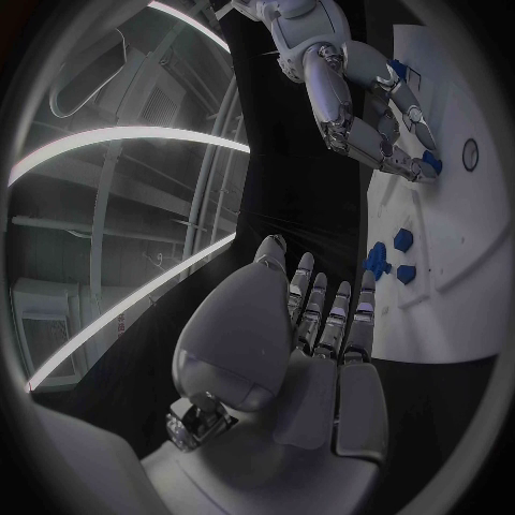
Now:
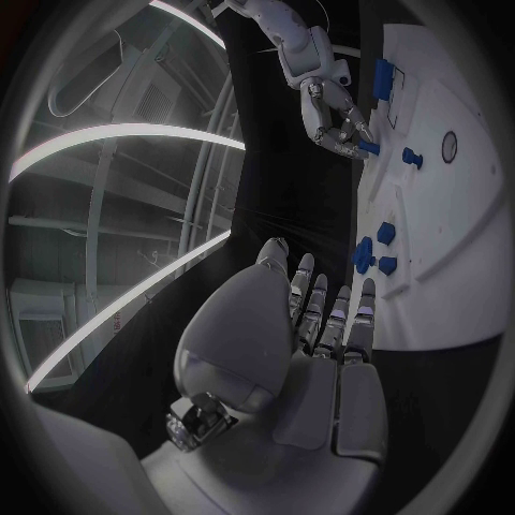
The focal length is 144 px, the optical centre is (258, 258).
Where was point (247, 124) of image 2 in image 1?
[250, 127]
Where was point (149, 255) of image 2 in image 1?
[154, 258]
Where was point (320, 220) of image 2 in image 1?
[326, 223]
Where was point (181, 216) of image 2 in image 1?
[186, 218]
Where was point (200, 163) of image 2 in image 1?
[204, 166]
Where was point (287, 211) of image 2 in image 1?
[292, 215]
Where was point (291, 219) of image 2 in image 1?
[297, 222]
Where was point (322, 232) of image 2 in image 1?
[328, 235]
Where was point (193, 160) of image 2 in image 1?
[198, 163]
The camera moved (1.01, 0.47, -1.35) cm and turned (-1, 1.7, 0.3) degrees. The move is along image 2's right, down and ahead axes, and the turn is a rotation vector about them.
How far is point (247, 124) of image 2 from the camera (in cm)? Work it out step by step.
Same point in image 1: (250, 127)
Lens distortion: too large to triangulate
Estimated depth ≈ 142.0 cm
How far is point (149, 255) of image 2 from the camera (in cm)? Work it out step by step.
Same point in image 1: (154, 258)
Lens distortion: too large to triangulate
Estimated depth ≈ 220.4 cm
